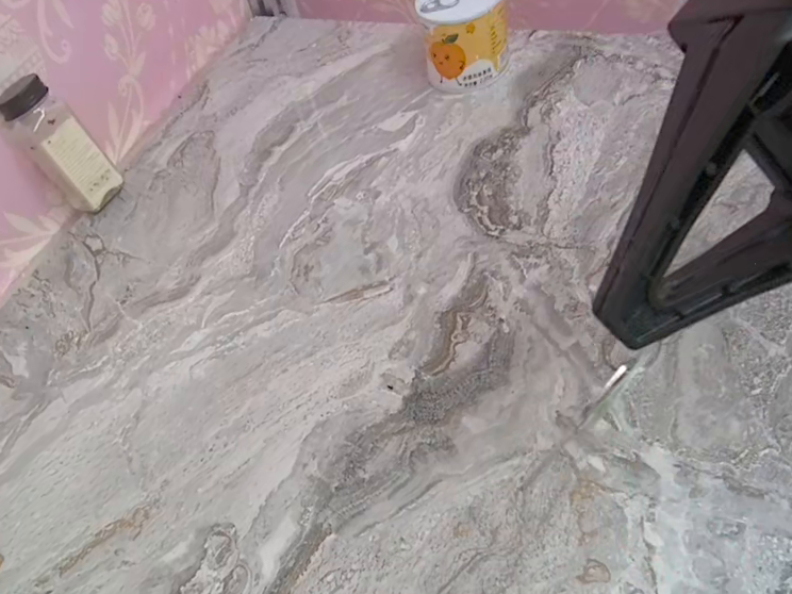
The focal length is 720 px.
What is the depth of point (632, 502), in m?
0.39
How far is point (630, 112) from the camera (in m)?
0.56
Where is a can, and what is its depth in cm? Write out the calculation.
Location: (464, 15)
Opposite edges: (427, 36), (507, 23)
Size in the image = √((507 − 427)² + (36 − 23)²) = 81 px
Physical size ≈ 6.7 cm
Distance = focal length × physical size / size in the image = 720 × 6.7 / 81 = 59.6 cm
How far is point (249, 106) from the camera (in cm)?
69.3
